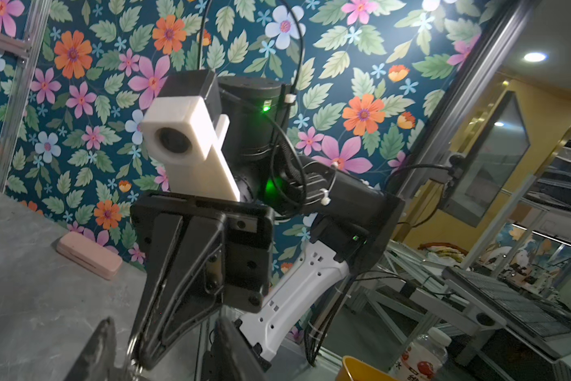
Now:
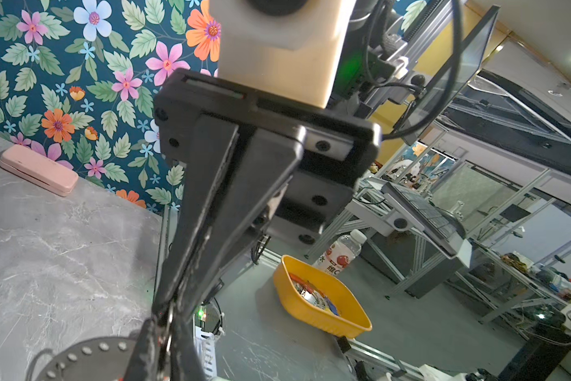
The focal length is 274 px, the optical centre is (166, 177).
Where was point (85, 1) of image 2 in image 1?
[134, 116]
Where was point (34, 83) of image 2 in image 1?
[90, 180]
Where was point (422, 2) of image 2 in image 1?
[440, 91]
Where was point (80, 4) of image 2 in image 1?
[130, 118]
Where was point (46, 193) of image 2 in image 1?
[93, 276]
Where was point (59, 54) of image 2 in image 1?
[112, 156]
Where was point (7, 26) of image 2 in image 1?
[74, 138]
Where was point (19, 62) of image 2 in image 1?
[80, 164]
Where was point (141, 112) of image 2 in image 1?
hidden
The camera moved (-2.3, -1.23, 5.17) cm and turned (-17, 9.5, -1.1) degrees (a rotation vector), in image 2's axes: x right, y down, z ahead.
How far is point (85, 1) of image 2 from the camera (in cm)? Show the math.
Same point in image 1: (134, 116)
Lens distortion: small, but non-square pixels can throw off triangulation
Depth by eye ≈ 60.5 cm
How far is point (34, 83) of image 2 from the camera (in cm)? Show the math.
Same point in image 1: (90, 180)
Lens distortion: small, but non-square pixels can throw off triangulation
Depth by eye ≈ 69.1 cm
